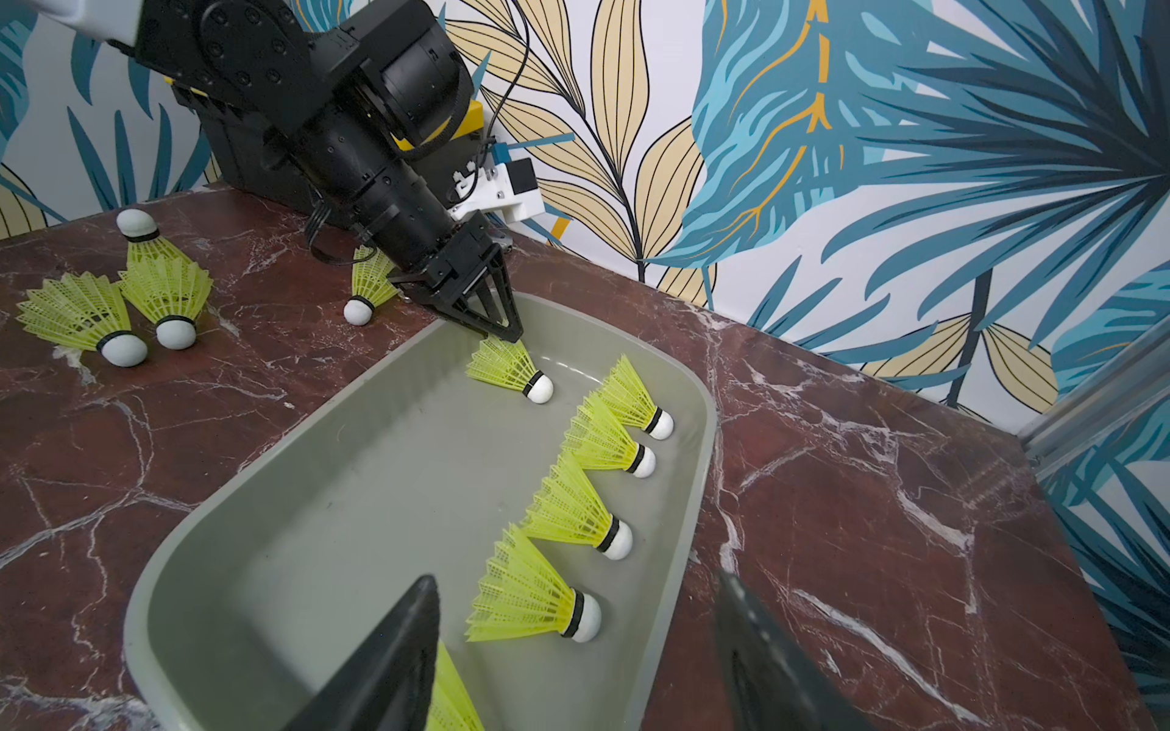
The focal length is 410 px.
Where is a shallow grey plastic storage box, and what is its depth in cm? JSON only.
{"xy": [387, 493], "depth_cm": 31.7}
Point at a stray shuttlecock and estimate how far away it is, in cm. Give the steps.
Location: (501, 361)
Edge pixels: (476, 351), (552, 382)
Apparent size = √((552 − 476)² + (382 − 351)²) = 82 px
Real size ≈ 7.6 cm
Depth = focal length × real size / apparent size = 410 × 7.6 / 82 = 38.0 cm
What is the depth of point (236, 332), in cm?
41.2
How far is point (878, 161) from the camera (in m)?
0.45
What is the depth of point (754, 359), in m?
0.52
